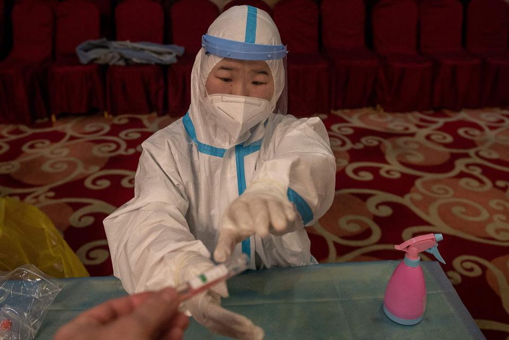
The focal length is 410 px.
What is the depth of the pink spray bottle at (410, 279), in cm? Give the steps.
Edge pixels: (426, 234), (406, 325)
Physical span ≈ 23.1 cm
Span in pixels = √((426 - 406)² + (325 - 234)²) = 93 px
Distance = focal length × physical span / span in pixels = 410 × 23.1 / 93 = 101.8 cm
